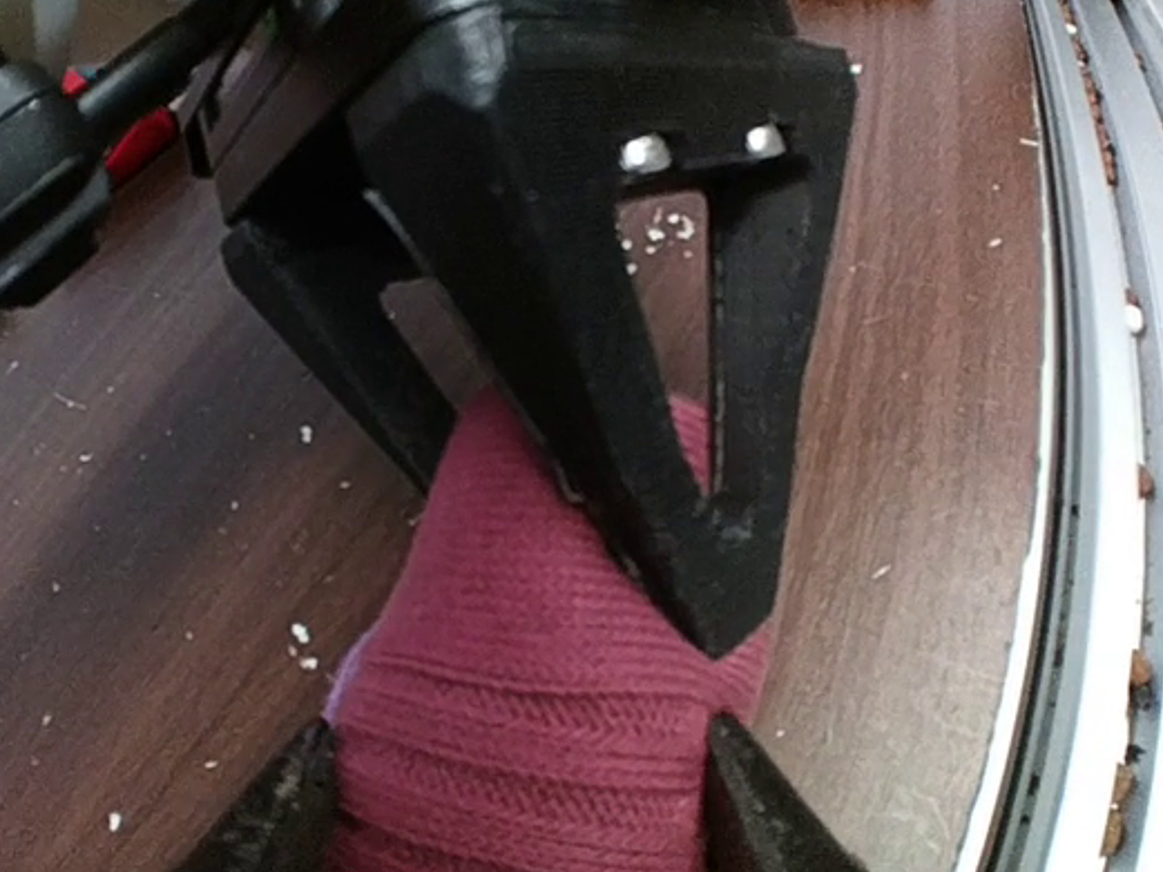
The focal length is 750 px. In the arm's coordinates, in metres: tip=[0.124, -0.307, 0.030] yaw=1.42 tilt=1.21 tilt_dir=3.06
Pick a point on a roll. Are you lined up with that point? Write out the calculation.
Roll: pixel (534, 708)
Where the gripper would land, going straight down: (515, 751)
Error right in the image ≈ 0.006 m
Error up in the image ≈ -0.001 m
Image right, in the arm's axes = (cos(yaw), sin(yaw)) = (cos(1.42), sin(1.42)) = (0.150, 0.989)
Image up, in the arm's axes = (-sin(yaw), cos(yaw)) = (-0.989, 0.150)
Move = error right * image right + error up * image up = 0.006 * (0.150, 0.989) + (-0.001) * (-0.989, 0.150) = (0.002, 0.006) m
New position = tip + move = (0.124, -0.307) + (0.002, 0.006) = (0.126, -0.301) m
Length of the move = sqrt(0.002^2 + 0.006^2) = 0.006 m
Lined up (within 0.02 m)? 0.006 < 0.02, so yes
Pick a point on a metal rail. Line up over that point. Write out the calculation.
Metal rail: pixel (1115, 373)
Where the gripper would land, going straight down: (515, 751)
Error right in the image ≈ 0.136 m
Error up in the image ≈ 0.066 m
Image right, in the arm's axes = (cos(yaw), sin(yaw)) = (cos(1.42), sin(1.42)) = (0.150, 0.989)
Image up, in the arm's axes = (-sin(yaw), cos(yaw)) = (-0.989, 0.150)
Move = error right * image right + error up * image up = 0.136 * (0.150, 0.989) + 0.066 * (-0.989, 0.150) = (-0.045, 0.144) m
New position = tip + move = (0.124, -0.307) + (-0.045, 0.144) = (0.079, -0.163) m
Length of the move = sqrt((-0.045)^2 + 0.144^2) = 0.151 m
Lined up before moving (within 0.02 m)? 0.151 >= 0.02, so no
